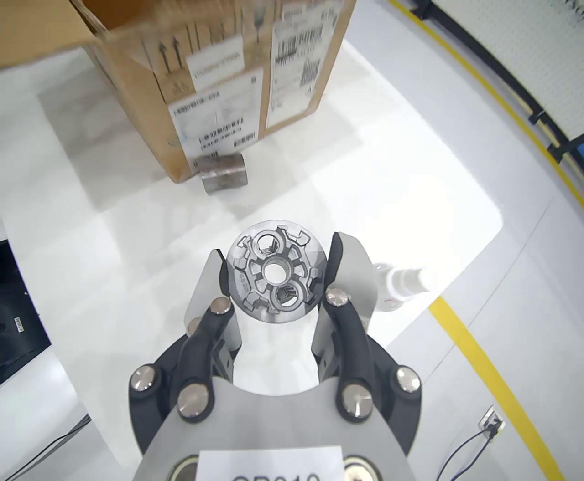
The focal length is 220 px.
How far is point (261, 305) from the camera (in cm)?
11.3
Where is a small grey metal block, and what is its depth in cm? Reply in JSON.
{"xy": [223, 171], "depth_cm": 24.6}
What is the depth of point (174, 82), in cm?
16.3
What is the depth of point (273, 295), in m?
0.113
